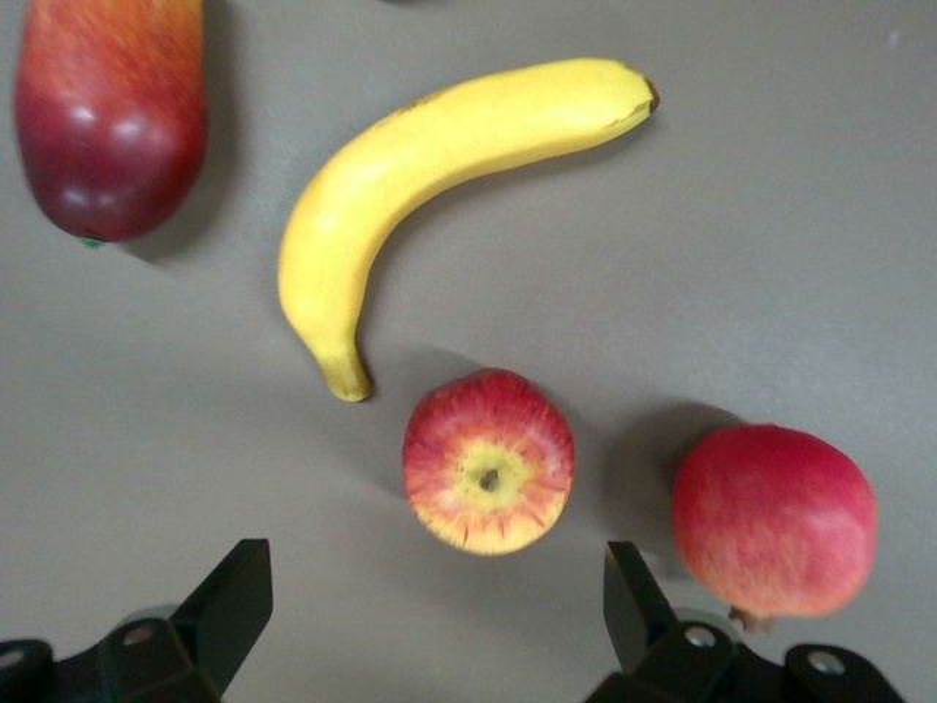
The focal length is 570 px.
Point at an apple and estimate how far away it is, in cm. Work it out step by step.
Pixel: (489, 457)
Opposite edges: (488, 369), (488, 554)
Apparent size = 554 - 369 = 185 px
Actual size ≈ 7.0 cm
Depth = focal length * actual size / apparent size = 570 * 7.0 / 185 = 21.6 cm
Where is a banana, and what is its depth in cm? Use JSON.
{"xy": [502, 120], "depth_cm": 22.4}
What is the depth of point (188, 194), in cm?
26.1
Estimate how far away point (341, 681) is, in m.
0.283
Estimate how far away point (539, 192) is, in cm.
26.3
